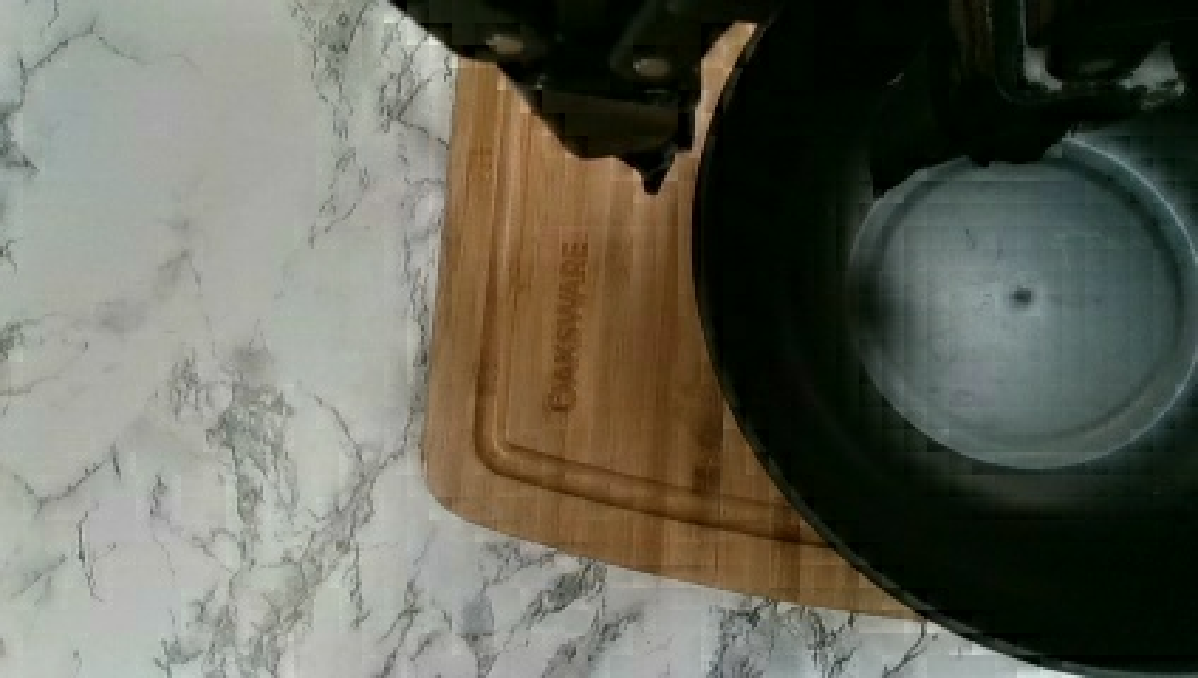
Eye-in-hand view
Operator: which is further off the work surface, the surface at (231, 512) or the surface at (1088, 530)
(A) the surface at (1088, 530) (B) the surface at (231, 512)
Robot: A
